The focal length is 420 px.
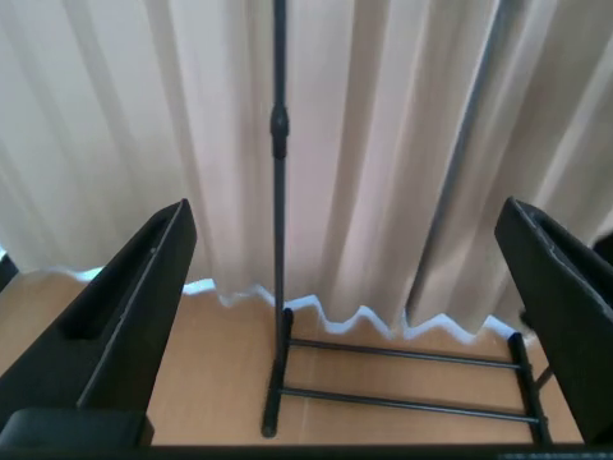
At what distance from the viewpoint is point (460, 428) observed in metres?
1.174

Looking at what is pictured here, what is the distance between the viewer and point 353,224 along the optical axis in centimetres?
110.3

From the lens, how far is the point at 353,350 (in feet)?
4.423

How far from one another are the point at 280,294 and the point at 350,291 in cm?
34.7

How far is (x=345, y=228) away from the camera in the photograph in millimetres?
1116

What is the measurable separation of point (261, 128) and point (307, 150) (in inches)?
4.89

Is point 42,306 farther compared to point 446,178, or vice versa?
point 42,306

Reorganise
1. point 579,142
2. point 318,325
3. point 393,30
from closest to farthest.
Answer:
1. point 393,30
2. point 579,142
3. point 318,325

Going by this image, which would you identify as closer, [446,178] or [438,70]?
[438,70]

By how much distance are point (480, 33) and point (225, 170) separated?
0.674 m

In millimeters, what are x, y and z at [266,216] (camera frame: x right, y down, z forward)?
(-115, -39, 1212)

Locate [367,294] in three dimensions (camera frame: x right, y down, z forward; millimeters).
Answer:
(201, 214, 1385)

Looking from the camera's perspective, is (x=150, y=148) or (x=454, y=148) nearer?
(x=454, y=148)

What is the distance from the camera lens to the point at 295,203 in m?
1.128

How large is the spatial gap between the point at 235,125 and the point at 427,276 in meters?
0.669

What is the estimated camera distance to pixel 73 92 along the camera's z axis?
3.303 ft

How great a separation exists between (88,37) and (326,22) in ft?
1.687

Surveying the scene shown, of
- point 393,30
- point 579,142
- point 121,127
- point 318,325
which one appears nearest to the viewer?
point 393,30

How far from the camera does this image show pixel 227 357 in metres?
1.328

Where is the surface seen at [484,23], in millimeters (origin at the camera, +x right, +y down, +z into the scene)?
(316, -367, 730)

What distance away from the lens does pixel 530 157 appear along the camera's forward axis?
3.046 ft

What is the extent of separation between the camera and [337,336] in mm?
1392

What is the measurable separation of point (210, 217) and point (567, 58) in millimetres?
927
